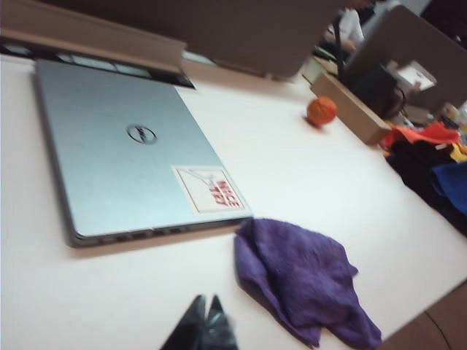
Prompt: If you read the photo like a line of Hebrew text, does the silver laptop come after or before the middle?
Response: after

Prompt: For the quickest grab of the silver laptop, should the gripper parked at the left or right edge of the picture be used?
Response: left

